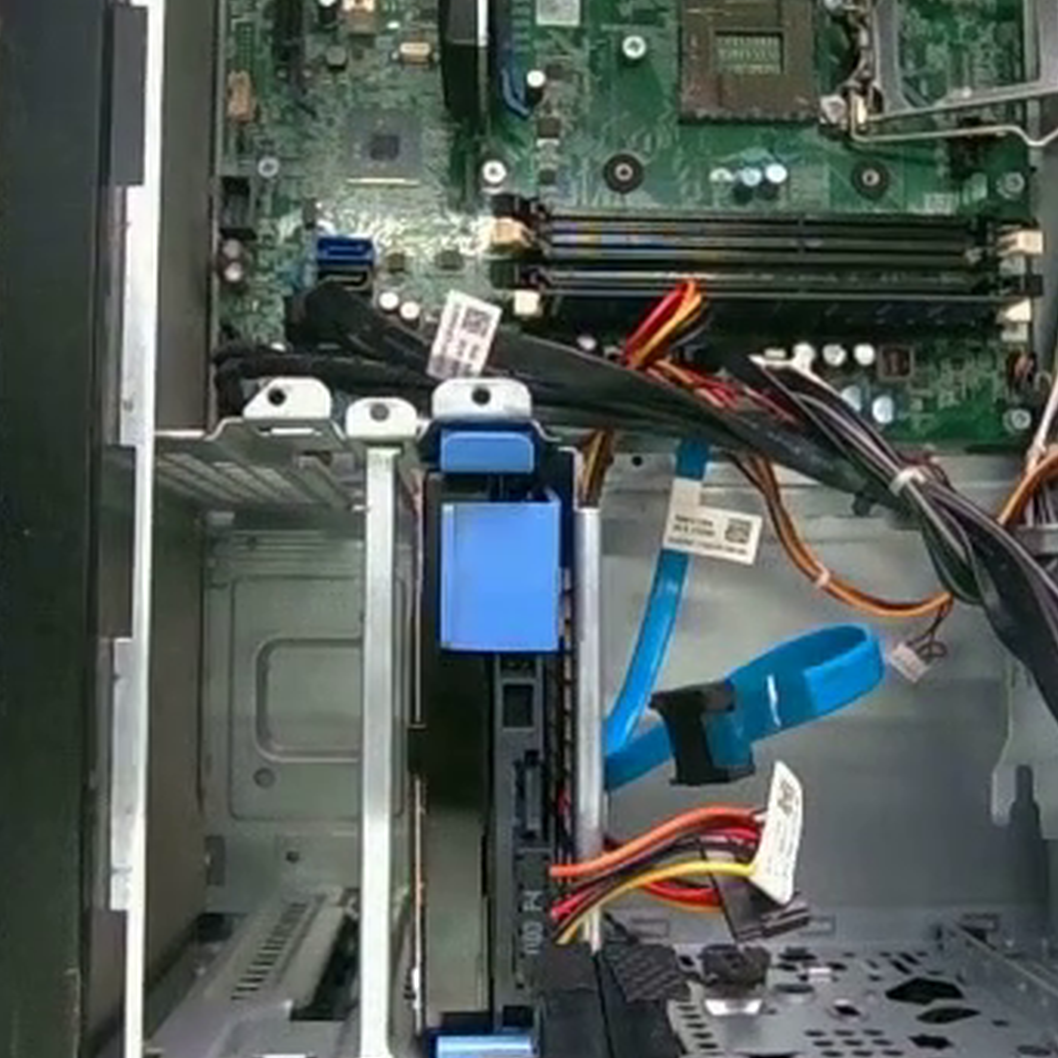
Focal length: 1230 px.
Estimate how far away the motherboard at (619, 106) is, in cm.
36.1
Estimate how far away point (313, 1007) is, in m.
0.26
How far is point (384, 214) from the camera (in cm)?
36.1
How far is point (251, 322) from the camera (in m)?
0.36
